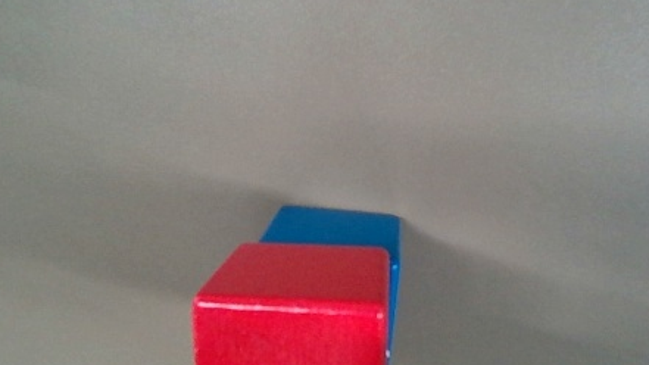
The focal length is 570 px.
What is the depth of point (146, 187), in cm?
24.3
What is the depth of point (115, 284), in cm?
25.8
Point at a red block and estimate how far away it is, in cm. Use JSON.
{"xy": [290, 361], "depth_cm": 14.6}
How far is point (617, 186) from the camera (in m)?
0.22
